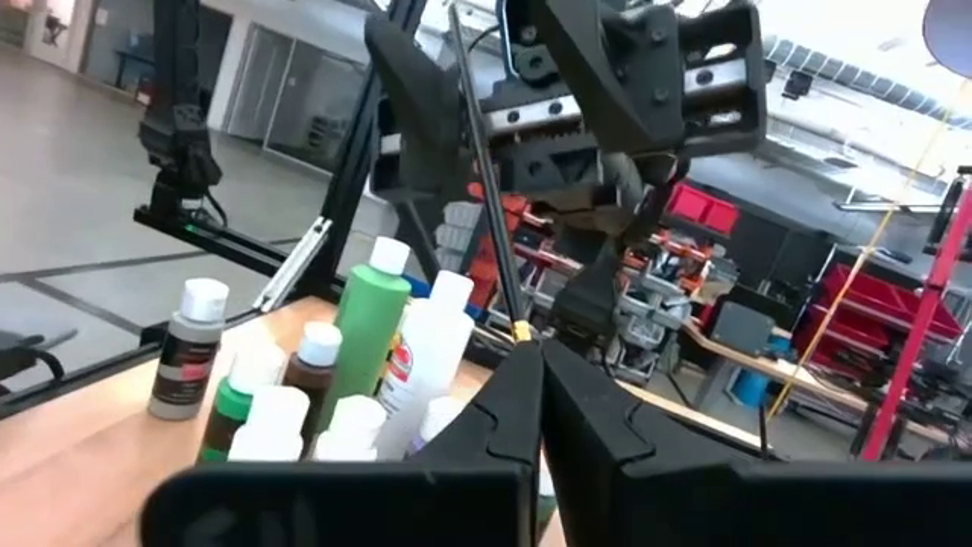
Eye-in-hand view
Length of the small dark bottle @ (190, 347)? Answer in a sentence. The physical length of the small dark bottle @ (190, 347) comes to roughly 10.3 cm.
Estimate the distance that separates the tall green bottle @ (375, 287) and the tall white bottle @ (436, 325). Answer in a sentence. Between the tall green bottle @ (375, 287) and the tall white bottle @ (436, 325), the distance is 6.2 cm.
